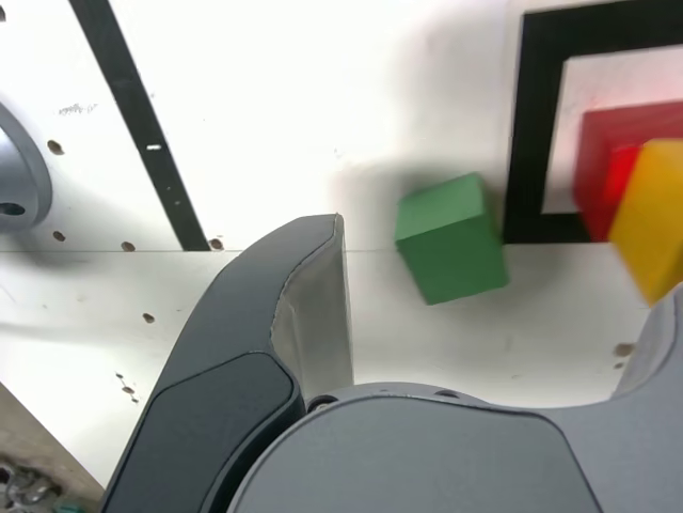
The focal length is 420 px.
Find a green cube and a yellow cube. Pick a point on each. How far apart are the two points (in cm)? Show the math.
Green cube: pixel (446, 237), depth ≈ 17.4 cm
Yellow cube: pixel (646, 232), depth ≈ 13.3 cm
Gap across the image ≈ 5.4 cm
Depth gap = 17.4 - 13.3 = 4.1 cm
Straight-line distance = sqrt(gap across the image^2 + depth gap^2) = sqrt(5.4^2 + 4.1^2) = 6.8 cm
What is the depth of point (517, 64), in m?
0.166
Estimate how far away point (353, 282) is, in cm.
25.3
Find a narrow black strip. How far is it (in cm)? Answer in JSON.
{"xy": [141, 127], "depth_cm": 21.6}
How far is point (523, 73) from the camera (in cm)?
16.8
